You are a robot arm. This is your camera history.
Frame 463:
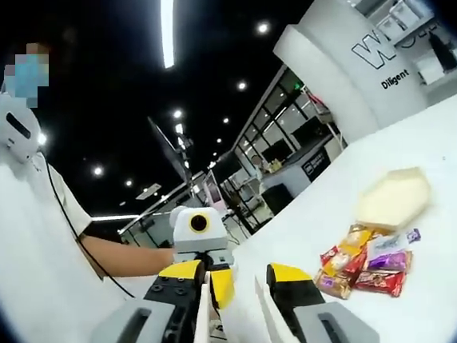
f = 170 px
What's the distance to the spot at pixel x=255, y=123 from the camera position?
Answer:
Roughly 5.13 m from the viewpoint.
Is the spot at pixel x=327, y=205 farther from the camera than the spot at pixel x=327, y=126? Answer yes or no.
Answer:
No
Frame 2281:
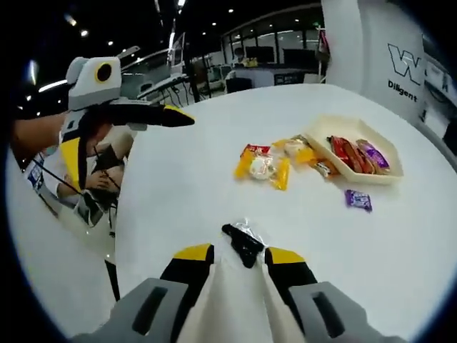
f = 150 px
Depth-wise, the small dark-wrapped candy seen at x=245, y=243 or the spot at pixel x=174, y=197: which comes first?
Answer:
The small dark-wrapped candy seen at x=245, y=243, I think.
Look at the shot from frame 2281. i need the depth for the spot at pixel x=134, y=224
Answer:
Roughly 0.18 m from the viewpoint.
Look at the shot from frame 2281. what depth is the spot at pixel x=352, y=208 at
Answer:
Depth: 0.15 m.
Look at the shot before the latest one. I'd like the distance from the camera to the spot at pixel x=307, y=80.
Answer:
The camera is 2.24 m from the spot at pixel x=307, y=80.
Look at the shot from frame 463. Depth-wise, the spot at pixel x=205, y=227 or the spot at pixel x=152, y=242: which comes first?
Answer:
Should be the spot at pixel x=205, y=227.
